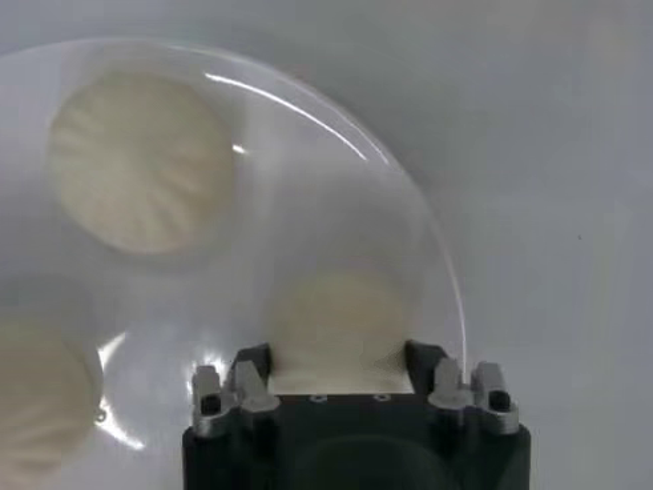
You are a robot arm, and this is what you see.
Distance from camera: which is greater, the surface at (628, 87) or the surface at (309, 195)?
That would be the surface at (628, 87).

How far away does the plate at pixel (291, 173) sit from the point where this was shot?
Around 0.23 metres.

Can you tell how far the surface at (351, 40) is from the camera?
Roughly 0.25 metres from the viewpoint.

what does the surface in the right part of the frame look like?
It's a plain, smooth light grey surface with nothing much on it.

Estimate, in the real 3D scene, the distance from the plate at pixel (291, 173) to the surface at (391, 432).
My estimate is 0.14 metres.

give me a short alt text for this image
Wrist camera view of a robot gripper at a pale bun on a shiny round plate, with two more buns to the left.

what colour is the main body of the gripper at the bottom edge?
Black

